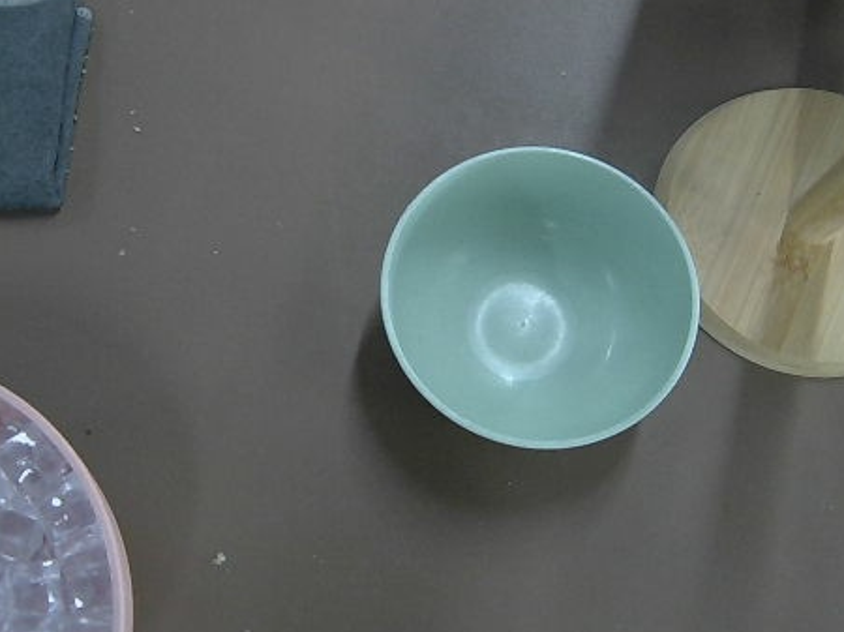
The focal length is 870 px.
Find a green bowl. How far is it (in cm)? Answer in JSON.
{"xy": [542, 285], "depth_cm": 41.6}
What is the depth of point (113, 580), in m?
0.297
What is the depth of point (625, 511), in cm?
39.5
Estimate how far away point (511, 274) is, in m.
0.416
